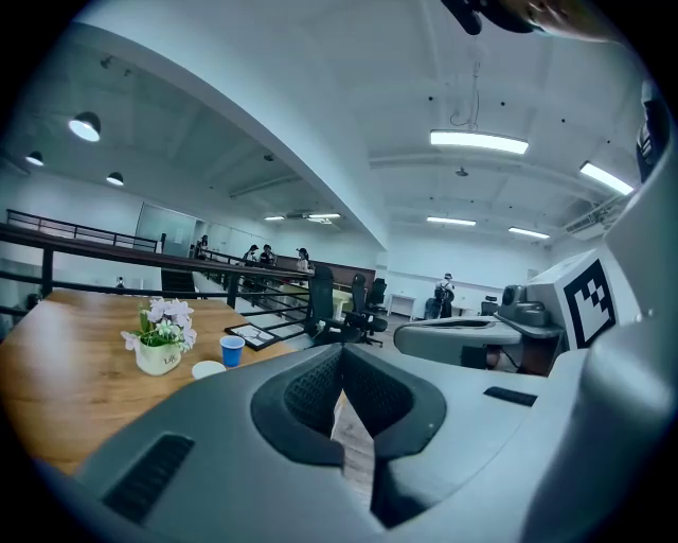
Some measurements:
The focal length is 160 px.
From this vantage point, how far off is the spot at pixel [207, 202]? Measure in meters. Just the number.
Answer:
4.346
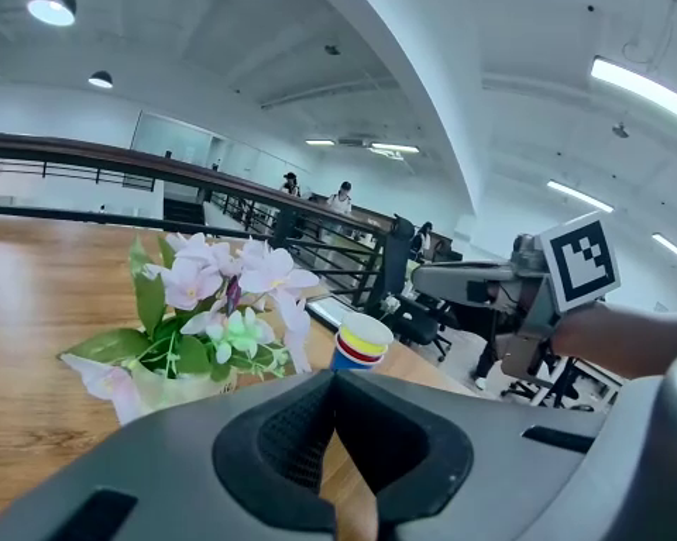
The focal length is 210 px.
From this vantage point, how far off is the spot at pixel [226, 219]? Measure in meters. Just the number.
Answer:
4.136
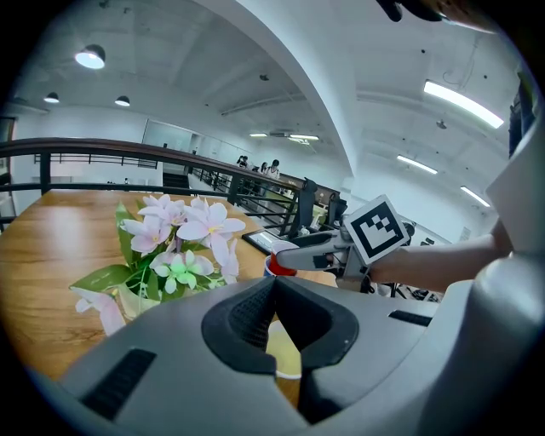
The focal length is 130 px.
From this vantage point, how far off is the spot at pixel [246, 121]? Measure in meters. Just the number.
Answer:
5.063
